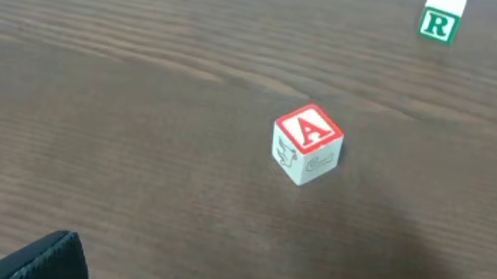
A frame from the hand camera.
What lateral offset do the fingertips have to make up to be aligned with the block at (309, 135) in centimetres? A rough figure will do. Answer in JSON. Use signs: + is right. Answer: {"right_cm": 1}
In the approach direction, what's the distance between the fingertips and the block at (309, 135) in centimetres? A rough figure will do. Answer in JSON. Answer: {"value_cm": 15}
